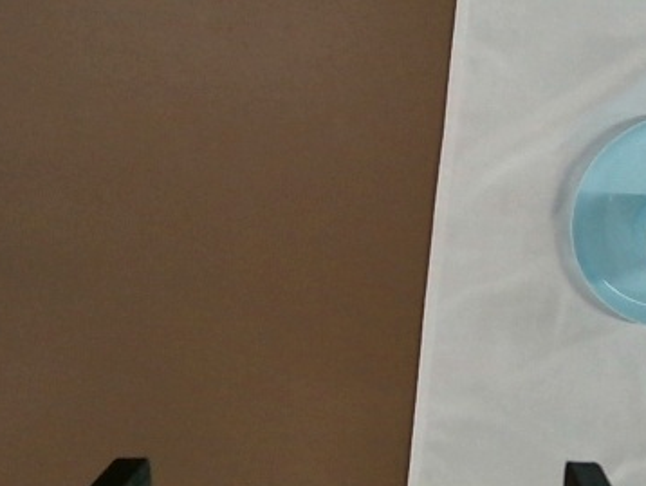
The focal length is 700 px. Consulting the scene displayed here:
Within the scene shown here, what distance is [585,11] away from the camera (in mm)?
551

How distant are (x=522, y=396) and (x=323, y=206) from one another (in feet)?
0.822

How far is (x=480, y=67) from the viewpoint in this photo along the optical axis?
575mm

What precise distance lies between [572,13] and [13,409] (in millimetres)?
635

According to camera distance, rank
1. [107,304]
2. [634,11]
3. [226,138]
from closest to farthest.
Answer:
[634,11] < [226,138] < [107,304]

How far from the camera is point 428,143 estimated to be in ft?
1.953

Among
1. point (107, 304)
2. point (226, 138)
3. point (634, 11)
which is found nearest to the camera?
point (634, 11)

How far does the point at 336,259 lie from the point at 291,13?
21.4 centimetres

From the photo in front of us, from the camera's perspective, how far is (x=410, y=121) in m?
0.594

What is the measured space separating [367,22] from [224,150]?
0.545 ft

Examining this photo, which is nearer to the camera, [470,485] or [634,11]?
[634,11]

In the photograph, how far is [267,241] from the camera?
25.11 inches

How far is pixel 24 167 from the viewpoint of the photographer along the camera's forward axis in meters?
0.661

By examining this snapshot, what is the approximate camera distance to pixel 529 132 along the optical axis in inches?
22.79

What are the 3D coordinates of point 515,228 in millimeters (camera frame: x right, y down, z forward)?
(168, -13, 597)

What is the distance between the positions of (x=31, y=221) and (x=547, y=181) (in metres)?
0.467

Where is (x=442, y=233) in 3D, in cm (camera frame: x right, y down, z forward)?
(10.6, -0.8, 60.9)

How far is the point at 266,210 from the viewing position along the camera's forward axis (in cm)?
63.2

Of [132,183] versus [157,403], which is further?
[157,403]

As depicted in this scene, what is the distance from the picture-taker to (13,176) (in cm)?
66.4

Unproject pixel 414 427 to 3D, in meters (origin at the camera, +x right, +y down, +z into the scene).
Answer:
(0.086, 0.172, 0.652)

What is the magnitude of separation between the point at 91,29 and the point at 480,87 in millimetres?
339
